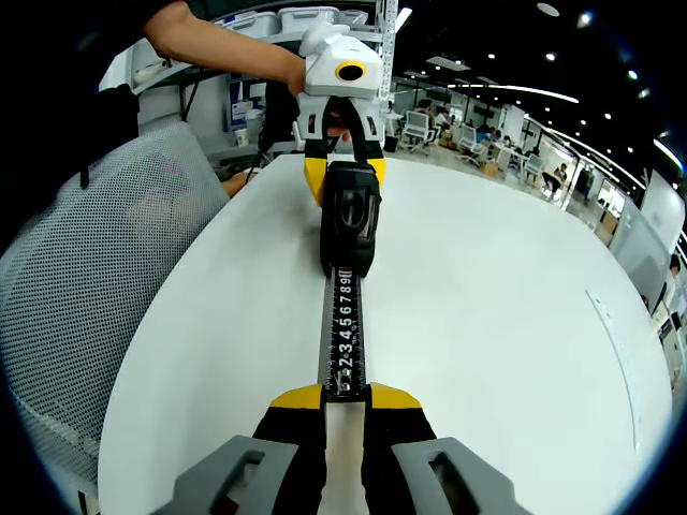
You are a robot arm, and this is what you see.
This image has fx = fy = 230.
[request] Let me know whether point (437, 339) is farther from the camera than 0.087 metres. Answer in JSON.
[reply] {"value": true}
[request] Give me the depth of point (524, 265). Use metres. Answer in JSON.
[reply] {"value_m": 0.237}
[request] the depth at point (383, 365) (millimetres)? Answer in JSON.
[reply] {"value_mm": 141}
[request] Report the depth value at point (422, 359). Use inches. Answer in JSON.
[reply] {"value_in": 5.7}
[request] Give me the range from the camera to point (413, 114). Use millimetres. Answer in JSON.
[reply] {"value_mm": 3425}
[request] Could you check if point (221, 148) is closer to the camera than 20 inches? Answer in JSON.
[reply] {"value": false}
